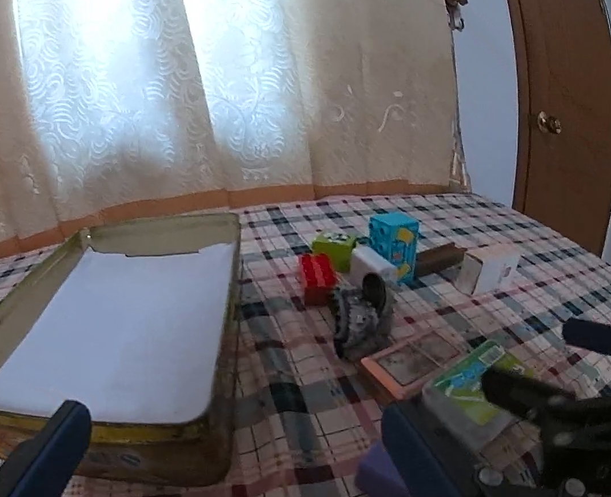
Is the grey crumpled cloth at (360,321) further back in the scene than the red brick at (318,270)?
nope
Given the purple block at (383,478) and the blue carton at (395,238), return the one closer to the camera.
Pretty sure it's the purple block.
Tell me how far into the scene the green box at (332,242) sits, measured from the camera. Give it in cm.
Somewhere near 35.5 centimetres.
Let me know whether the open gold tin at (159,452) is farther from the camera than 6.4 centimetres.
yep
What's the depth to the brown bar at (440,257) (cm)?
The brown bar at (440,257) sits about 36.7 centimetres away.
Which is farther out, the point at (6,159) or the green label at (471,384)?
Looks like the point at (6,159).
